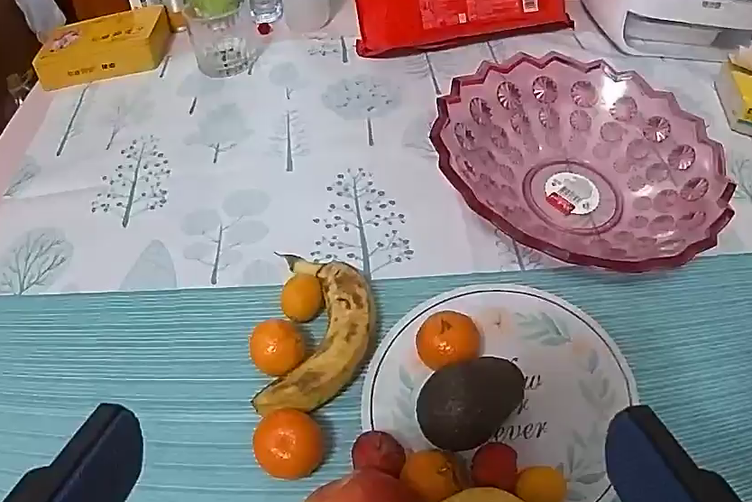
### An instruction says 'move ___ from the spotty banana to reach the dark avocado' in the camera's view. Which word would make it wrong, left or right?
left

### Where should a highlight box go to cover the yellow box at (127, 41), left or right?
left

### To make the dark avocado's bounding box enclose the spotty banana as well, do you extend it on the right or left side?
left

